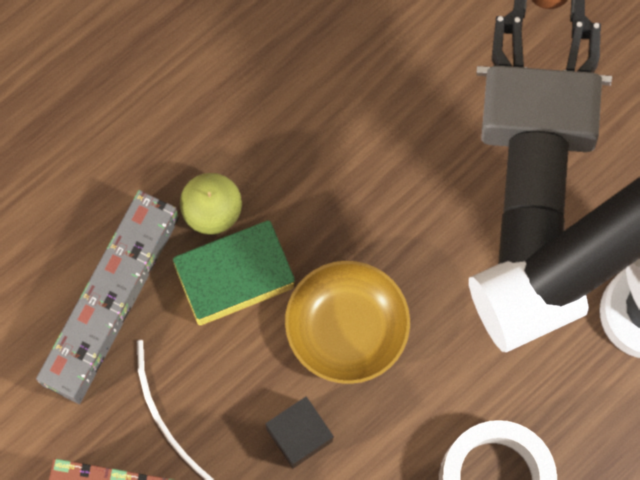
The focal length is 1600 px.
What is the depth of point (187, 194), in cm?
155.7
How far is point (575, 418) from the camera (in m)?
1.56
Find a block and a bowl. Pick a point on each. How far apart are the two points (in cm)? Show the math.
Block: at (299, 432), depth ≈ 150.6 cm
Bowl: at (347, 322), depth ≈ 157.5 cm
Gap in the image plane ≈ 11.0 cm
Depth gap = 157.5 - 150.6 = 6.9 cm
Total distance = sqrt(gap in the image plane^2 + depth gap^2) = sqrt(11.0^2 + 6.9^2) = 13.0 cm
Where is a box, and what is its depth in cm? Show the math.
Location: (108, 297)
Edges: (57, 392), (160, 200)
Span in pixels = sqrt((160 - 57)^2 + (392 - 200)^2) = 218 px
Physical span ≈ 21.0 cm
Depth = focal length * physical span / span in pixels = 1600 * 21.0 / 218 = 154.1 cm
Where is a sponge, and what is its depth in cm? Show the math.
Location: (234, 272)
Edges: (185, 292), (283, 252)
Span in pixels = sqrt((283 - 185)^2 + (292 - 252)^2) = 106 px
Physical span ≈ 10.3 cm
Depth = focal length * physical span / span in pixels = 1600 * 10.3 / 106 = 155.5 cm
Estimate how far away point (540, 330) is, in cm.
133.4
